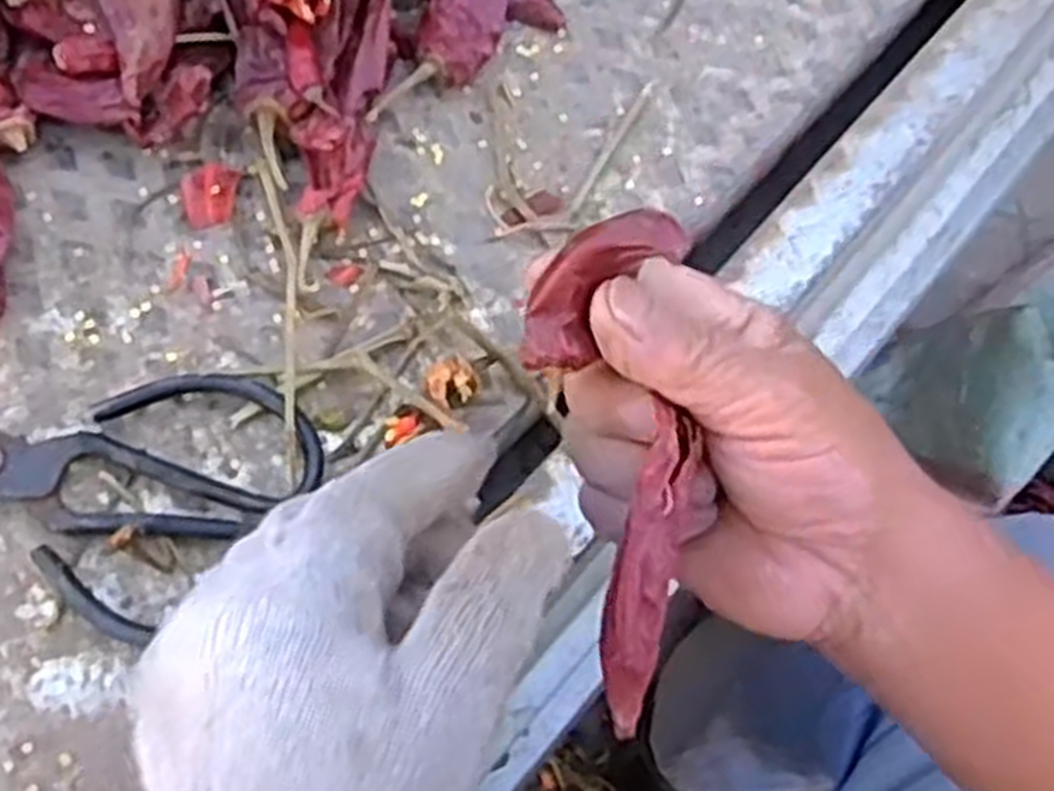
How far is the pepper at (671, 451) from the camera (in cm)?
30.2
